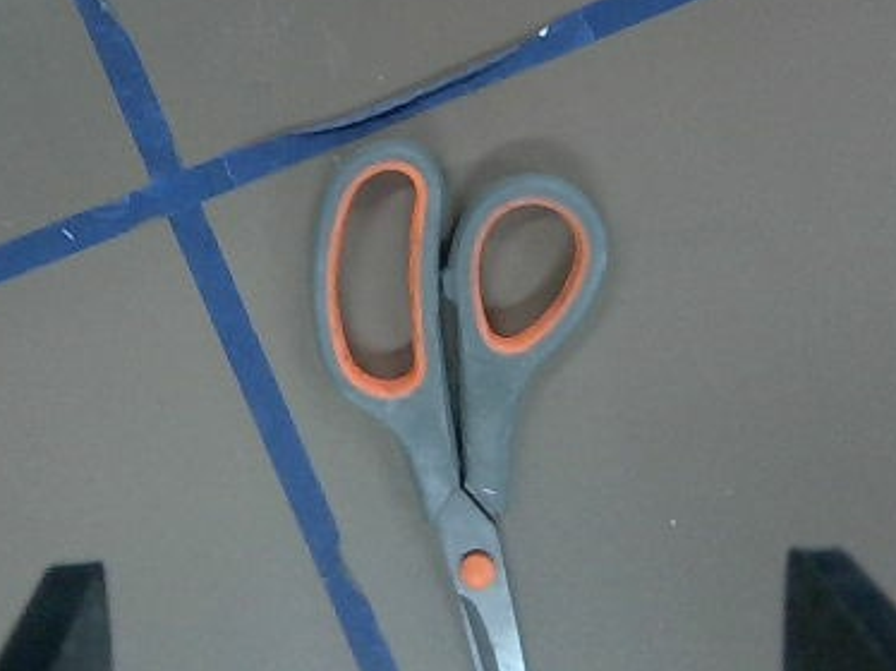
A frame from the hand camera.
Question: How far across, left or right, is the scissors from the jaws?
Answer: right 1.3cm

Question: Distance from the jaw tips to the scissors along the approach axis?
Answer: 14.3cm

